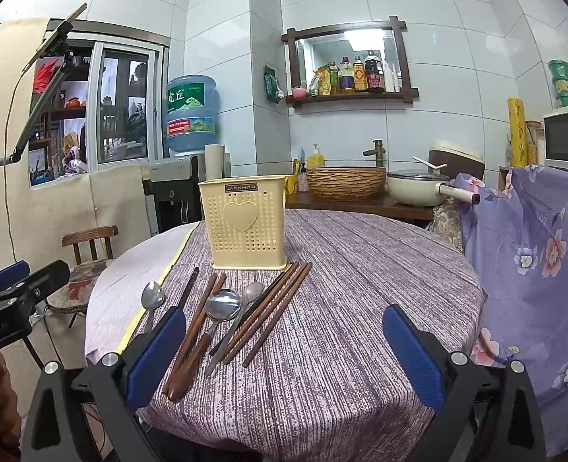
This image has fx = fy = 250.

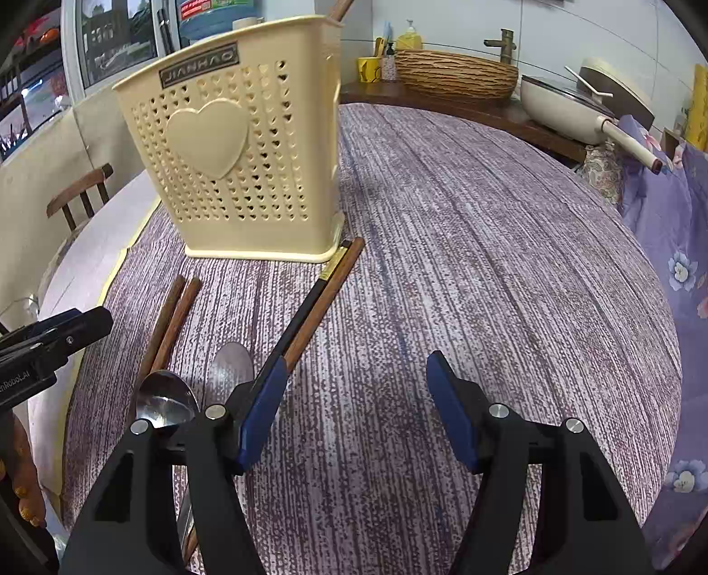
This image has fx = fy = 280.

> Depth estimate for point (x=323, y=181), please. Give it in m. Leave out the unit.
0.152
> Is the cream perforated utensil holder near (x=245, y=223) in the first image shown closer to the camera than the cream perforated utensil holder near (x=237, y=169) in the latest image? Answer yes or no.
No
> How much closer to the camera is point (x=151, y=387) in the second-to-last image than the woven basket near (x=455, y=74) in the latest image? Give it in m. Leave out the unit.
0.442
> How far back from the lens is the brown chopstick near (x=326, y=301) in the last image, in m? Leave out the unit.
0.165
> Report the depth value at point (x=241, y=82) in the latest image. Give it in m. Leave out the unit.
0.099
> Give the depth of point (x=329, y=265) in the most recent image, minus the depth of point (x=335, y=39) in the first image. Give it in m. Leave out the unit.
-0.944
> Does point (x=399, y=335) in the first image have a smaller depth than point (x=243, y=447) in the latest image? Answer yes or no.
No
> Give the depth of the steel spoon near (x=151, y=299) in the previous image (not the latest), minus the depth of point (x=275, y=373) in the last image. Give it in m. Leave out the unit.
0.193
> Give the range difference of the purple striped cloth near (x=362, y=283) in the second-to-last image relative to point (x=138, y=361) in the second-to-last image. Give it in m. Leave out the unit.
0.284
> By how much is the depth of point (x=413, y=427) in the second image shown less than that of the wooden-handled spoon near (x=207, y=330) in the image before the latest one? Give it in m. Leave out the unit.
0.136
